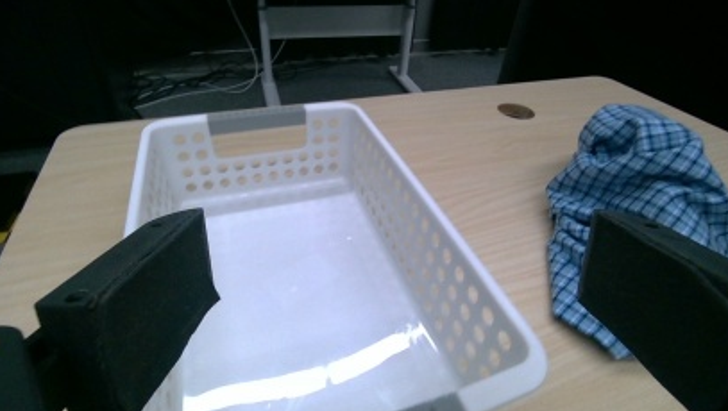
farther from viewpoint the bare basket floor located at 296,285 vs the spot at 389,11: the spot at 389,11
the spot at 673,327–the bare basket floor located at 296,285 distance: 23.4 centimeters
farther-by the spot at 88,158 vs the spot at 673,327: 31.6 centimeters
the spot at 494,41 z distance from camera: 273.8 centimeters
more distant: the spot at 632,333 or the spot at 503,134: the spot at 503,134
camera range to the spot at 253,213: 33.2 centimeters
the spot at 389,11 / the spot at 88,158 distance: 191.9 centimeters
